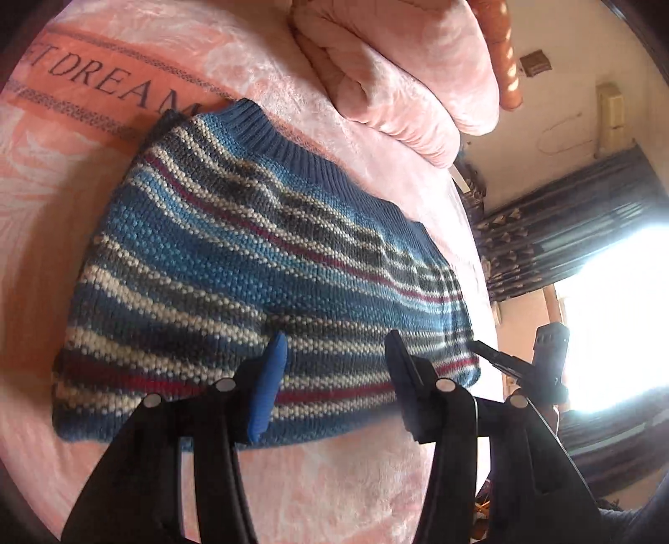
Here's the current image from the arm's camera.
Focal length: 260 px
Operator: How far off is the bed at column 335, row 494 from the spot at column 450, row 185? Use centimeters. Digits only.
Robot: 101.8
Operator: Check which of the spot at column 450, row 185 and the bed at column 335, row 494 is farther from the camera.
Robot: spot at column 450, row 185
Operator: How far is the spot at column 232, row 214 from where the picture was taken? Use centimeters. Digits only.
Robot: 15.6
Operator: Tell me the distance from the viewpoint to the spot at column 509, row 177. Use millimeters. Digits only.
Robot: 2117
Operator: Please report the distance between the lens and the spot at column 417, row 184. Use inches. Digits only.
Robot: 22.4
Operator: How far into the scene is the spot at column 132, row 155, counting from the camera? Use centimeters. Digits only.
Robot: 13.2
